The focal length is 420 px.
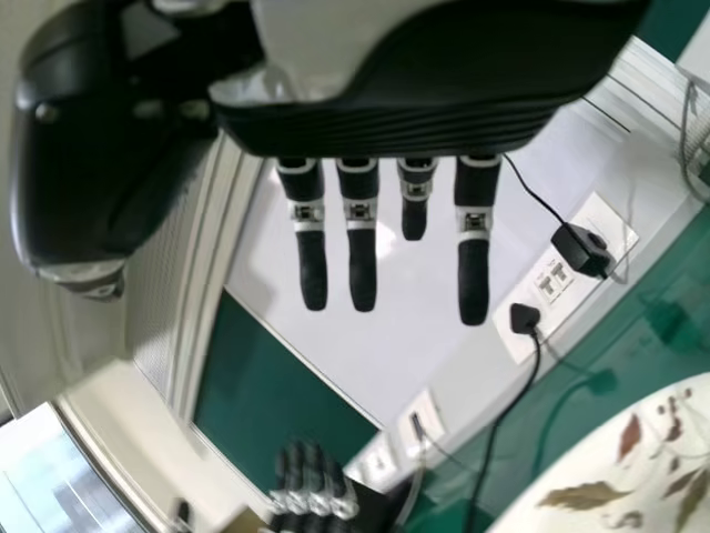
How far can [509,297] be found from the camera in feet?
1.705

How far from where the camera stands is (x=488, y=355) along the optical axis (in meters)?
0.532

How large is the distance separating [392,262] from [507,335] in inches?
8.00

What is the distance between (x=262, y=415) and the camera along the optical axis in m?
0.937

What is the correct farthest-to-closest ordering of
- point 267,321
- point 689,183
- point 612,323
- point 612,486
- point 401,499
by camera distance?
point 267,321 > point 401,499 > point 612,323 > point 689,183 > point 612,486

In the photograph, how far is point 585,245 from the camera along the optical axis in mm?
386

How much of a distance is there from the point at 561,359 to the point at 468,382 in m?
0.147

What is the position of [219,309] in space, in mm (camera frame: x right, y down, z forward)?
(-351, 93, 883)

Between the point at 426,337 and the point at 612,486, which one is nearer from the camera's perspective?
the point at 612,486

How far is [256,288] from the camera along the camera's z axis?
0.794 m

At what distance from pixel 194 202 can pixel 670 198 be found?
0.768m

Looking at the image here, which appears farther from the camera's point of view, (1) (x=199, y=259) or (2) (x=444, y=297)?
(1) (x=199, y=259)

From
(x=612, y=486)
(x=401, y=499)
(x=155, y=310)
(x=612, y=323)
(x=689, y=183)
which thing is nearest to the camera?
(x=612, y=486)

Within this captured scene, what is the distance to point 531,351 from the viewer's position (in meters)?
0.469

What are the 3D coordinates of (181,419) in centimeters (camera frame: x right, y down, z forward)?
(-64.3, 49.6, 123.2)

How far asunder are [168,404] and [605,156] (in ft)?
4.594

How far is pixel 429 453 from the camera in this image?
1.969 ft

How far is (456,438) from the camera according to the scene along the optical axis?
21.97 inches

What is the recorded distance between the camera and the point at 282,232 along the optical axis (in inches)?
28.00

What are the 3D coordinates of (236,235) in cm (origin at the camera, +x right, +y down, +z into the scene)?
(-26.0, -5.7, 74.3)

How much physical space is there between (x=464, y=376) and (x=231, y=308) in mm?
524

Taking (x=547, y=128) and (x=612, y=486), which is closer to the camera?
(x=612, y=486)

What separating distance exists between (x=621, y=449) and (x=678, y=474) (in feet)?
0.196
